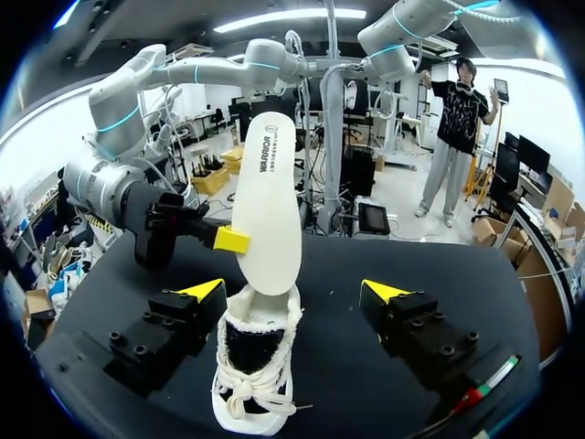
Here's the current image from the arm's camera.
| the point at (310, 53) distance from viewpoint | 340 cm |
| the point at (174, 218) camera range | 20 cm |
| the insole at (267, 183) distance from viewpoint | 23 cm |
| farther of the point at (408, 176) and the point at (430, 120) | the point at (430, 120) |
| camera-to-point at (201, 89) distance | 465 cm |
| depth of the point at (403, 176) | 255 cm |
